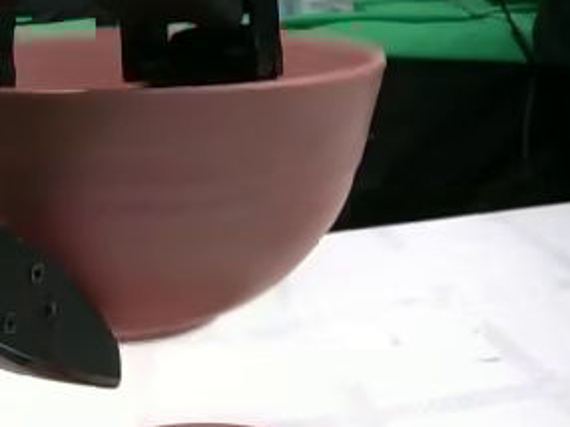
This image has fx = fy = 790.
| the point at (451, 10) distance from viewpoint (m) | 1.033 |
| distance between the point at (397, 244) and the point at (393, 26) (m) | 0.421 |
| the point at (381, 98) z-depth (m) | 0.899 |
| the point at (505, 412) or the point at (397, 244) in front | point at (505, 412) |
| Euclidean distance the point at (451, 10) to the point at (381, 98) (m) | 0.216 |
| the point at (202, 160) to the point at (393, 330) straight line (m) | 0.336 |
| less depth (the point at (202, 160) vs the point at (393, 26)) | point at (202, 160) |
